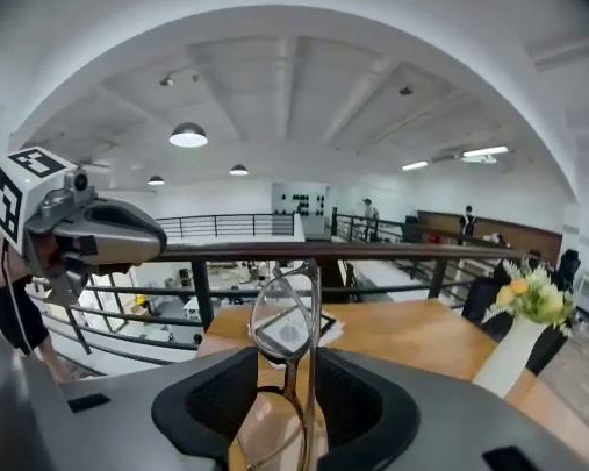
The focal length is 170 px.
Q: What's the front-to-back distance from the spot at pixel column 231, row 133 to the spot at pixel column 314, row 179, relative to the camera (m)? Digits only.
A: 1.36
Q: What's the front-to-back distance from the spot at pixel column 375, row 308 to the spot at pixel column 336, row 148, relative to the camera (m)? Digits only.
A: 4.68
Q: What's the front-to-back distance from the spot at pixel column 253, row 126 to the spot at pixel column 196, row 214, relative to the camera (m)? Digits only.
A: 1.33
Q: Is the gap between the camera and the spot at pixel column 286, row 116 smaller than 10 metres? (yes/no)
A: yes
